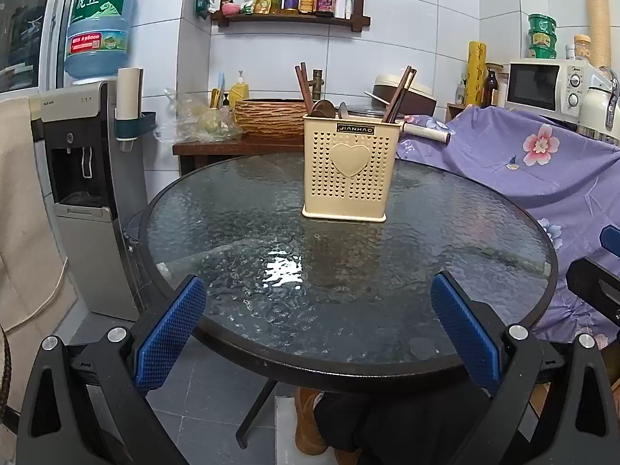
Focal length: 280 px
1. Suppose the purple flowered cloth at (544, 160) gets bumped rightward in the photo. Does that move it toward the centre?
No
2. Because of the microwave at (544, 87), which side of the frame is the risky lane, left or right?
Right
